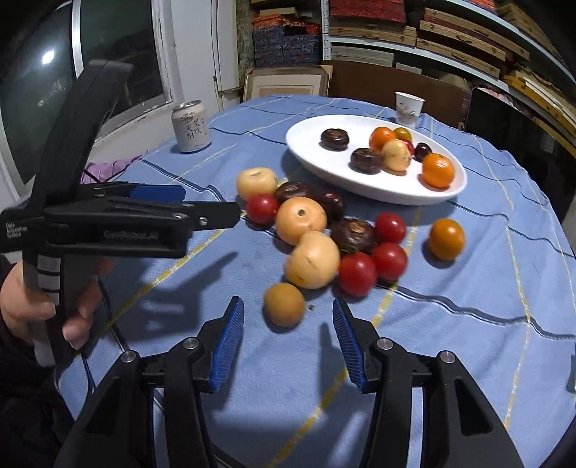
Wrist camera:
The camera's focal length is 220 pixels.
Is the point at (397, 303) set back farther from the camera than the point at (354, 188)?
no
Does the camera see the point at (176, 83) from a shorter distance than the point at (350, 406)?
no
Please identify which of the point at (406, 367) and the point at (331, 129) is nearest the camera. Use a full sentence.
Between the point at (406, 367) and the point at (331, 129), the lens is nearest to the point at (406, 367).
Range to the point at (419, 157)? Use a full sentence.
As far as I can tell, the point at (419, 157) is 277 mm from the camera.
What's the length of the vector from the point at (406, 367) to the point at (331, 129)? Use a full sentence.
The point at (406, 367) and the point at (331, 129) are 319 mm apart.
